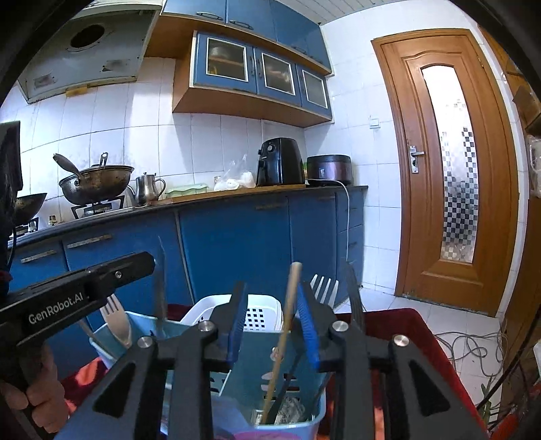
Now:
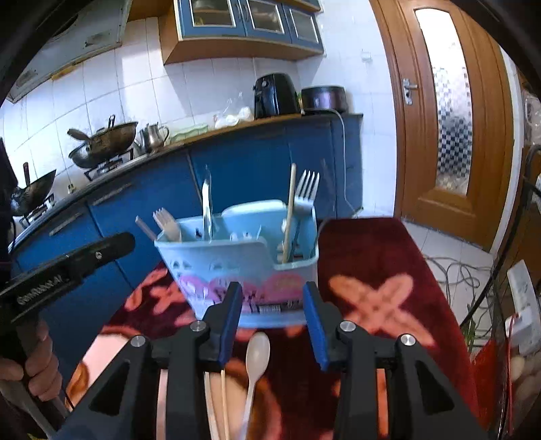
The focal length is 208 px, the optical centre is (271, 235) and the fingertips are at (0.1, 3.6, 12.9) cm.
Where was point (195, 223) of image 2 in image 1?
[149, 321]
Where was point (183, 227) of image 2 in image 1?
[134, 321]
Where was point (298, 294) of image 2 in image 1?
out of view
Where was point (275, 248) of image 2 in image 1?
[259, 379]
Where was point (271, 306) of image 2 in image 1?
out of view
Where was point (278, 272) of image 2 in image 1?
[256, 430]
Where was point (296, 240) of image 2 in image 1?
[292, 374]
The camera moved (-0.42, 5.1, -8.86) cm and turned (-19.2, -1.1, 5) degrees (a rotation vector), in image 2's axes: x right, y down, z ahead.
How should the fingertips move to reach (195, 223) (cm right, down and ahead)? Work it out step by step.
Match in image 1: (149, 321)
Lens distortion: too large to triangulate
Depth ≈ 27.1 cm
Right of the camera ≈ -10.3 cm
Down from the camera ≈ -1.6 cm
Offset = (right, down, depth) - fingertips = (-10.3, -1.6, 27.1) - (0.1, 3.6, 12.9) = (-10.4, -5.2, 14.2) cm
Is that point where the fingertips would close? no
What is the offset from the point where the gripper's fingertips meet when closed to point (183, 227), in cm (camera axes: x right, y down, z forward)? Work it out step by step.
Match in image 1: (134, 321)
Lens distortion: too large to triangulate
Depth ≈ 27.5 cm
Right of the camera ≈ -12.5 cm
Down from the camera ≈ -1.1 cm
Offset = (right, down, depth) - fingertips = (-12.5, -1.1, 27.5) - (0.1, 3.6, 12.9) = (-12.6, -4.7, 14.6) cm
Is that point where the fingertips would close? no
